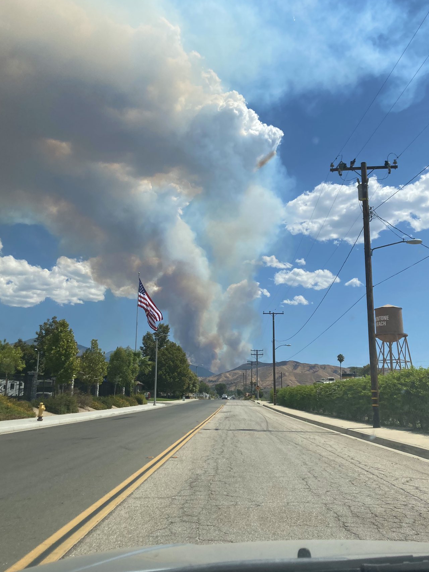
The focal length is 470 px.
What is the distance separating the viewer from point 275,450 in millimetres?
12166

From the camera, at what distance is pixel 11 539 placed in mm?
4925

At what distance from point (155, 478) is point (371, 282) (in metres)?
14.4

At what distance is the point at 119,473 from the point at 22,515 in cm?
301

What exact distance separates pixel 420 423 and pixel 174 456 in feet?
33.8

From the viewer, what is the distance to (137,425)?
21235mm

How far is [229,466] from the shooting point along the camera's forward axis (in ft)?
31.3

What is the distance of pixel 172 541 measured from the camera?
4.70 metres

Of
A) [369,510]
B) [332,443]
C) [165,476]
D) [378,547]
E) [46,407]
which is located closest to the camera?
[378,547]

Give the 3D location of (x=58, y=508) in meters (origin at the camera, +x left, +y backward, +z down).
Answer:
(2.05, -6.19, 2.92)

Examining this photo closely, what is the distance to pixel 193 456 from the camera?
11.1 m

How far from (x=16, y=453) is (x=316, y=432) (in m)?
10.7

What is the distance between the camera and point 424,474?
8.80m

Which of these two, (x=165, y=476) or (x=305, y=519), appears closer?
(x=305, y=519)

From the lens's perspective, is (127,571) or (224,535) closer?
(127,571)

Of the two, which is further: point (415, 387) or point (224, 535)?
point (415, 387)

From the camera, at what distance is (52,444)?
13.4 m

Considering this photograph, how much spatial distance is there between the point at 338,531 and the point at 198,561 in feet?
9.13

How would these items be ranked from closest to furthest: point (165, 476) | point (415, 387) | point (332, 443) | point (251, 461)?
point (165, 476), point (251, 461), point (332, 443), point (415, 387)

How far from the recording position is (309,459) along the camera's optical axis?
10469mm

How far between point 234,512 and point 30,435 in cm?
1219

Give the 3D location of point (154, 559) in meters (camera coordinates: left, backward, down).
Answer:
(0.37, -2.87, 1.67)

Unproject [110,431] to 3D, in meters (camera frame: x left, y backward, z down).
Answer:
(3.94, -17.97, 5.56)
